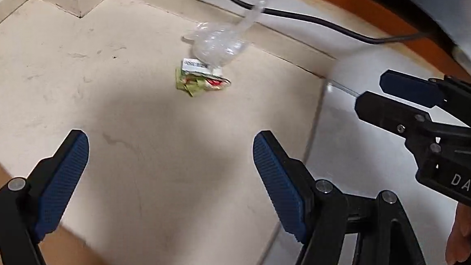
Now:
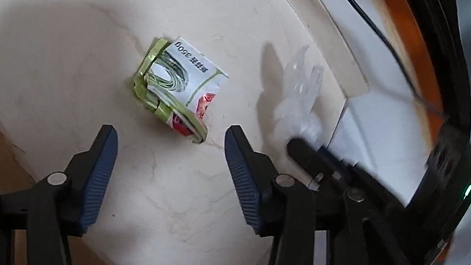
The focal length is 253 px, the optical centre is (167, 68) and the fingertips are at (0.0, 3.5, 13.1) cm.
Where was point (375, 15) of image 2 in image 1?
[292, 0]
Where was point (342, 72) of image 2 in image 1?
[303, 60]
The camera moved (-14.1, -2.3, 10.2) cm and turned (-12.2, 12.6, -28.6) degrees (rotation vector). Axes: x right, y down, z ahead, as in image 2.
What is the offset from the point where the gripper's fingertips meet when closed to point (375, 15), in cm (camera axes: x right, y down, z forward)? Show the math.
In image 1: (292, 0)
Lens distortion: too large to triangulate
Depth by eye ≈ 19.5 cm
Right of the camera ≈ 22.0 cm
Down from the camera ≈ -5.6 cm
Offset = (right, down, depth) - fingertips = (22.0, -5.6, 19.5) - (0.0, 3.5, 13.1) = (22.0, -9.1, 6.4) cm
Is that point where the fingertips would close? no
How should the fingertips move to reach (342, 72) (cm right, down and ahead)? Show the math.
In image 1: (303, 60)
Lens distortion: too large to triangulate
Depth by eye ≈ 25.8 cm
Right of the camera ≈ 21.7 cm
Down from the camera ≈ 0.5 cm
Offset = (right, down, depth) - fingertips = (21.7, 0.5, 25.8) - (0.0, 3.5, 13.1) = (21.7, -3.0, 12.7) cm
Is that point where the fingertips would close? no
